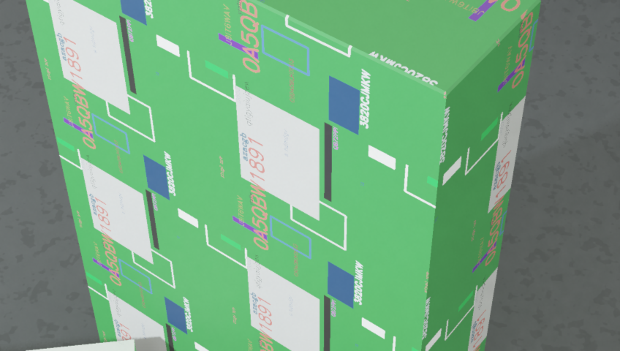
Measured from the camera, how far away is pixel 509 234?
711 millimetres

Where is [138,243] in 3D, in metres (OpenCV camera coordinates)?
(-0.073, 0.029, 0.533)

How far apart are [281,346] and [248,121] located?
4.81 inches

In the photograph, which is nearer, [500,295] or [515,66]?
[515,66]

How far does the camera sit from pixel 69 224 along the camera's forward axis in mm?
718

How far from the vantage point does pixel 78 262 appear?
2.293 ft

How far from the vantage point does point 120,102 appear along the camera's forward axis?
470mm

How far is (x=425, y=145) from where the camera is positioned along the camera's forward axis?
14.68 inches

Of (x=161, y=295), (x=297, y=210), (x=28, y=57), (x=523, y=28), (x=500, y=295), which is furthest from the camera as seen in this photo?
(x=28, y=57)

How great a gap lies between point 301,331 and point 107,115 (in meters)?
0.11

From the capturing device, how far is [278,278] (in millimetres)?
476

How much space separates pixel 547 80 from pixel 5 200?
346mm

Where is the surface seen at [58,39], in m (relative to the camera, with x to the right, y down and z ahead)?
(-0.095, -0.052, 0.471)

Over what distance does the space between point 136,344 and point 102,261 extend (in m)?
0.06

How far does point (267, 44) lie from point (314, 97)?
22mm

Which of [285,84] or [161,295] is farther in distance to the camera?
[161,295]

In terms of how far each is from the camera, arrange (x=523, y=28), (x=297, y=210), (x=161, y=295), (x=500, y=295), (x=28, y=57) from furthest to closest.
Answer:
(x=28, y=57) > (x=500, y=295) > (x=161, y=295) > (x=297, y=210) > (x=523, y=28)

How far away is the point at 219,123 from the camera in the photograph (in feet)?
1.43

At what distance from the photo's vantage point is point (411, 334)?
441 millimetres

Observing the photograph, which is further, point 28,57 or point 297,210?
point 28,57

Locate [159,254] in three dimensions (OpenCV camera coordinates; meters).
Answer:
(-0.064, 0.034, 0.527)

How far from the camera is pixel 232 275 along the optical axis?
497mm

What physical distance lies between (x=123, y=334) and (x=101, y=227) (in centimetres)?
7.9
